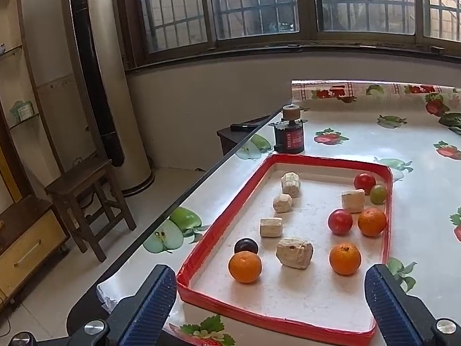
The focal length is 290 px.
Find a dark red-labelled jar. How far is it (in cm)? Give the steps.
Location: (289, 134)
Edges: (274, 129), (302, 129)
Apparent span = 302 - 274 = 28 px
Real span ~ 5.5 cm
Depth = focal length * real span / apparent span = 290 * 5.5 / 28 = 57.0 cm
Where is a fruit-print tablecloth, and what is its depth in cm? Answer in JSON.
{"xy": [446, 187], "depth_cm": 41.2}
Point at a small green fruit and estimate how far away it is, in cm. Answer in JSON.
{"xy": [378, 194], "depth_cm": 39.0}
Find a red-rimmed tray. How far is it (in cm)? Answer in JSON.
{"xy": [214, 239], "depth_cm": 34.7}
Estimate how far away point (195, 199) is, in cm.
42.2
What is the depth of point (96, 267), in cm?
135.3
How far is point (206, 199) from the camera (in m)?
0.43
